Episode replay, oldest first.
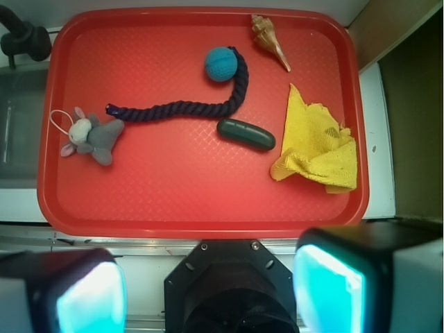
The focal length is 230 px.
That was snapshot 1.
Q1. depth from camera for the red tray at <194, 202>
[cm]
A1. 30.1 cm.

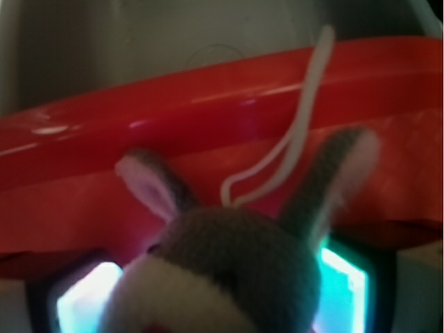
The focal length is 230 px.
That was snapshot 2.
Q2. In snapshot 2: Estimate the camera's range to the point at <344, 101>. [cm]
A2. 7.0 cm.

